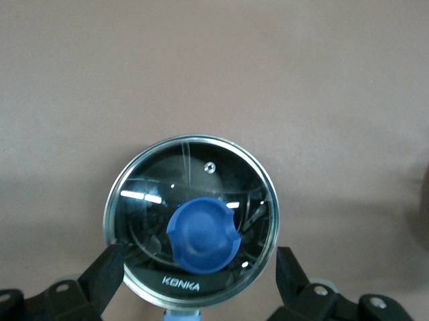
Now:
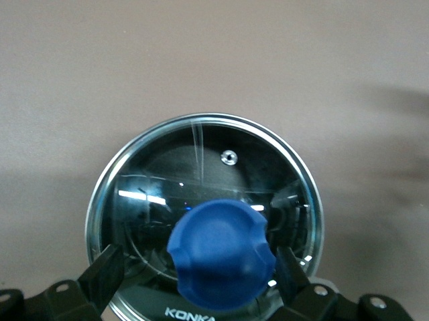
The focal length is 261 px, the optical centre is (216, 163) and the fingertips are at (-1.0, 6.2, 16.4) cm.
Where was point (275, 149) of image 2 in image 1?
[244, 161]
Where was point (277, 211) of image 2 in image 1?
[247, 207]
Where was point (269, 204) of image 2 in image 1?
[239, 202]
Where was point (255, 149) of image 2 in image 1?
[229, 160]
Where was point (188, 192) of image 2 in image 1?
[177, 193]
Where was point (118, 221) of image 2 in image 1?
[127, 214]
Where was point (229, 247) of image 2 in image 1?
[209, 231]
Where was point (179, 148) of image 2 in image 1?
[171, 158]
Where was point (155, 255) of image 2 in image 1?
[154, 240]
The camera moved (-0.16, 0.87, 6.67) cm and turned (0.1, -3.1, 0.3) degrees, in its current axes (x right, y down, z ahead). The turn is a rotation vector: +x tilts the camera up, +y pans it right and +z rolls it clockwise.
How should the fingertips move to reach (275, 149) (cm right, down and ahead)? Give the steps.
In image 1: (244, 161)
Lens distortion: small
Without the rotation = (244, 161) rotated by (-0.1, 3.1, -0.3) degrees = (258, 161)
Shift in x = 258 - 275 = -17 px
Pixels from centre = 258 - 216 = 42 px
Depth = (focal length × move right - pixels from centre × move ahead) / shift = (261 × (-0.16) - 42 × 6.67) / (-17) = (-41.76 - 280.14) / (-17) = -321.9 / (-17) = 18.9 cm
Right of the camera = (x - centre x) × depth / focal length = (275 - 216) × 18.9 / 261 = 4.3 cm
Down from the camera = (y - centre y) × depth / focal length = (149 - 163) × 18.9 / 261 = -1.0 cm
From the fingertips = (right, down, depth) - fingertips = (4.3, -1.0, 18.9) - (-1.0, 6.2, 16.4) = (5.3, -7.2, 2.5) cm
Between the fingers? no
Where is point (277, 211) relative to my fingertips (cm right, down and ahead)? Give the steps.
In image 1: (247, 207)
Lens distortion: small, but the point shifts too little to triangulate reliably
Depth ≈ 21.2 cm
Right of the camera = (x - centre x) × depth / focal length = (277 - 216) × 21.2 / 261 = 5.0 cm
Down from the camera = (y - centre y) × depth / focal length = (211 - 163) × 21.2 / 261 = 3.9 cm
From the fingertips = (right, down, depth) - fingertips = (5.0, 3.9, 21.2) - (-1.0, 6.2, 16.4) = (6.0, -2.3, 4.8) cm
Between the fingers? no
